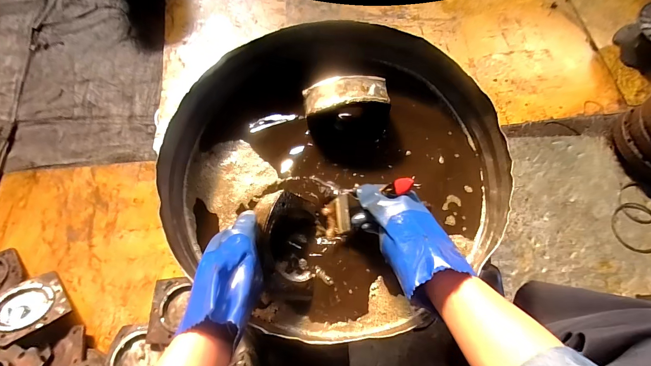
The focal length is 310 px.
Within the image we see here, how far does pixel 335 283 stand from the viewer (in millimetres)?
518

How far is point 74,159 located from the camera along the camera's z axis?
3.390 feet

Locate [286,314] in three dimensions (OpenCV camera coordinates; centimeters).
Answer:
(-6.4, 21.9, 51.2)

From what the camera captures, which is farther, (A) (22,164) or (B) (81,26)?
(B) (81,26)

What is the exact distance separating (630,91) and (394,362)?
116.1cm

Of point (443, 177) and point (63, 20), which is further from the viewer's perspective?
point (63, 20)

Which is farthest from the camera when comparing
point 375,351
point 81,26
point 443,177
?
point 81,26

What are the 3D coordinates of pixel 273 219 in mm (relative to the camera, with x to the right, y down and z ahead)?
(-81, 58, 487)

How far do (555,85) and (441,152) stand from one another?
75.2 centimetres

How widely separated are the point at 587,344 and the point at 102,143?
1289 mm

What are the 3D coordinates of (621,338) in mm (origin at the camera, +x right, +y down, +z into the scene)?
(342, 180, 348)

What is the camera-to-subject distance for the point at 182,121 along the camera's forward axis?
0.571 m

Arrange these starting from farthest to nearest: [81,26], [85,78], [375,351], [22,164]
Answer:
[81,26] → [85,78] → [22,164] → [375,351]

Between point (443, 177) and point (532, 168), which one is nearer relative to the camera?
point (443, 177)

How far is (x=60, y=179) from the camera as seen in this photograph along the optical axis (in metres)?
1.001

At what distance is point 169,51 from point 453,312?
126.6 centimetres

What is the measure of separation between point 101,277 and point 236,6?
105.5 cm

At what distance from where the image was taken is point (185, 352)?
0.310 metres

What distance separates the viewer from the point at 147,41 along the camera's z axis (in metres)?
1.202

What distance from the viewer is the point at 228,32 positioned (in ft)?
3.925

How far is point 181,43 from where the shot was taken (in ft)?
3.862

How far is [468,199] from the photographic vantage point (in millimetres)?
572

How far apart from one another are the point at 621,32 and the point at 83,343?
197.5 centimetres
